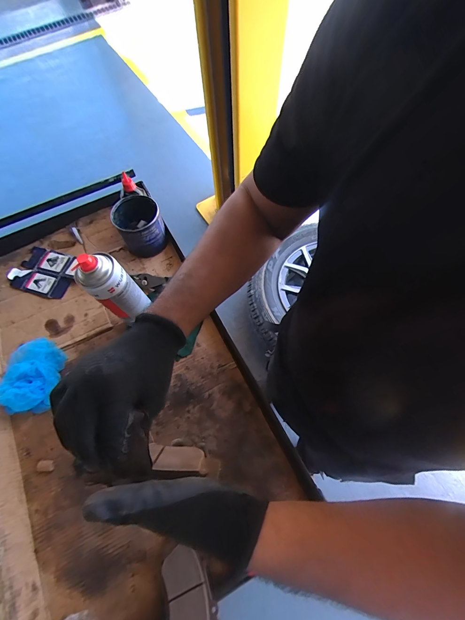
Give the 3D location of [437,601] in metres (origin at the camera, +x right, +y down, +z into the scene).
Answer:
(0.148, 0.210, 0.204)

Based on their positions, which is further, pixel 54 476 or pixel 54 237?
pixel 54 237

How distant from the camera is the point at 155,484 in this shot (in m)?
0.241

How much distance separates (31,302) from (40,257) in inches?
4.72

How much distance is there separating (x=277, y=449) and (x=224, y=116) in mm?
1455

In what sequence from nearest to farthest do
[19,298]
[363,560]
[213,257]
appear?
[363,560] → [213,257] → [19,298]

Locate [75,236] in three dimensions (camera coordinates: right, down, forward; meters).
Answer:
(-0.385, -0.182, 0.697)

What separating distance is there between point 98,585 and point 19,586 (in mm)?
105

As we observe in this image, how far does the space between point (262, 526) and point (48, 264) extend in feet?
2.242

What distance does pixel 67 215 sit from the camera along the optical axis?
2.318 ft

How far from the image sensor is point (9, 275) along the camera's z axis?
0.652 meters

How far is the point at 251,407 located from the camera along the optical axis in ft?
1.728

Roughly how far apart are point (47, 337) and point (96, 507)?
47.3 cm

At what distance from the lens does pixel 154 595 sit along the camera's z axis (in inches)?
16.67

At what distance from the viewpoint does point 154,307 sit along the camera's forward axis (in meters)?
0.325

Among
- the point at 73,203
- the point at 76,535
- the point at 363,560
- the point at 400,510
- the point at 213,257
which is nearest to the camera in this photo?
the point at 363,560

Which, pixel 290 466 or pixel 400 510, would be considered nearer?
pixel 400 510

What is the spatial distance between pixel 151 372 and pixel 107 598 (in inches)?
16.14

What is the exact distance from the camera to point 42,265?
0.663 metres

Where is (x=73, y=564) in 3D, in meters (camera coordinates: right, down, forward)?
(-0.247, 0.395, 0.440)

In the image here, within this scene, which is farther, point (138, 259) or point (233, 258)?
point (138, 259)

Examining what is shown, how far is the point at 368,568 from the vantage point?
0.216 metres

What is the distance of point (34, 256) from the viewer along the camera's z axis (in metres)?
0.681
